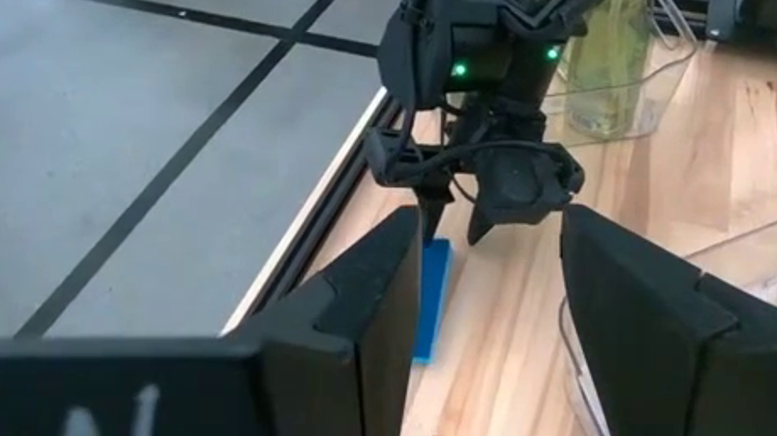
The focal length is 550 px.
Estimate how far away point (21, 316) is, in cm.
140.7
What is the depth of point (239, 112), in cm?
186.3
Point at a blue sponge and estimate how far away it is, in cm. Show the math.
Pixel: (438, 252)
Edges: (428, 361), (439, 238)
Span in the image = √((439 − 428)² + (361 − 238)²) = 123 px
Real span ≈ 10.2 cm
Depth = focal length × real span / span in the image = 550 × 10.2 / 123 = 45.6 cm
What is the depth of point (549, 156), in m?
0.391
